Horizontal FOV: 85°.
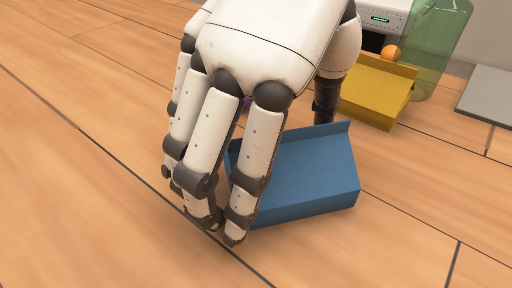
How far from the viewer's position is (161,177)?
0.319 meters

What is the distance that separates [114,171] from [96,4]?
0.666 metres

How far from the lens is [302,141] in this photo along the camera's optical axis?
0.870ft

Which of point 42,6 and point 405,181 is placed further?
point 42,6

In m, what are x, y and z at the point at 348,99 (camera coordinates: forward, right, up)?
(0.384, 0.126, 0.061)

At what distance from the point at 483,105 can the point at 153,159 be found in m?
0.460

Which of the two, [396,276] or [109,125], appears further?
[109,125]

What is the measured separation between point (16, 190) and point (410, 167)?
44.1cm

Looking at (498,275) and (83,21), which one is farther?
(83,21)

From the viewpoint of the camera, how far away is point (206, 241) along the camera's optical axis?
0.262 m

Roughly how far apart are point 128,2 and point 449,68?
2519mm

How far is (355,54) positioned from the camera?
0.210 m

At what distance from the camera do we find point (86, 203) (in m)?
0.293

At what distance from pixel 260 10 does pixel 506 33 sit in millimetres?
2884

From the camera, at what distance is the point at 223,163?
1.096 ft

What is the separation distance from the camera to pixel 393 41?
40.99 inches

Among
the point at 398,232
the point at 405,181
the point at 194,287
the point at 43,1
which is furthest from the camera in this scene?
the point at 43,1

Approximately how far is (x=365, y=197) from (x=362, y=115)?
13.1cm

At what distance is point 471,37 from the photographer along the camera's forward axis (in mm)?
2321

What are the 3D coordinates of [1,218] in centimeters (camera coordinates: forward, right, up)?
(28.1, -25.3, -7.4)

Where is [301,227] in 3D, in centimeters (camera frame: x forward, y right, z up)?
(27.2, 4.4, -8.0)

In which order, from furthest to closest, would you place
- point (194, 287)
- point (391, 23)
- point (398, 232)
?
point (391, 23)
point (398, 232)
point (194, 287)

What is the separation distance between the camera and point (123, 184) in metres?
0.311
